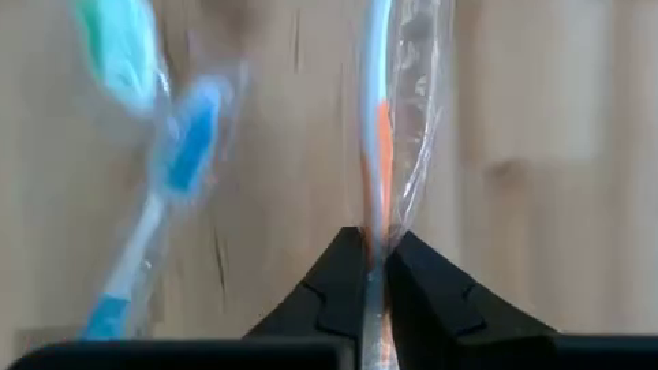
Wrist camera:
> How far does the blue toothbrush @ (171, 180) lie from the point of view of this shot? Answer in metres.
It's roughly 0.126 m from the lens.
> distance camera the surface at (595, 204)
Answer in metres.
Around 0.132 m.
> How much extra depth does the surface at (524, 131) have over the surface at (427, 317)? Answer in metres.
Looks like 0.063 m.
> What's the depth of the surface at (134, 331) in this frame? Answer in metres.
Somewhere near 0.127 m.
